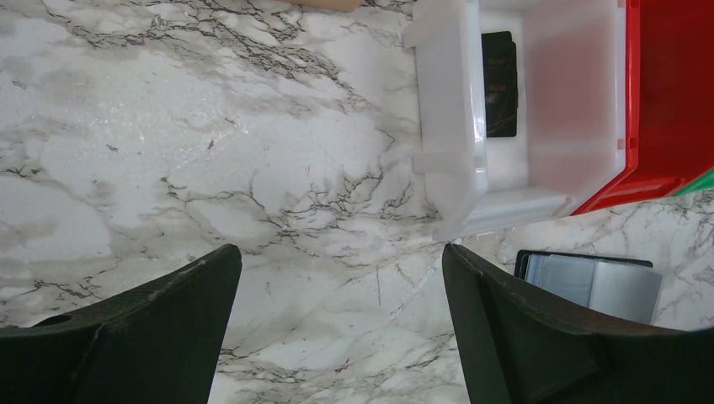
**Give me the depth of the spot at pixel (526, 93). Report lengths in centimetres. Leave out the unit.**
30.0

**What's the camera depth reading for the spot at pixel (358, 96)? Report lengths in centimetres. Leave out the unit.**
26.0

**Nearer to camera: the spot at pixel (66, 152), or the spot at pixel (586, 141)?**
spot at pixel (66, 152)

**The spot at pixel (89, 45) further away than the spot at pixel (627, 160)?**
no

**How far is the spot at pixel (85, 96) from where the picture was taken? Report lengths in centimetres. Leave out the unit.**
21.0

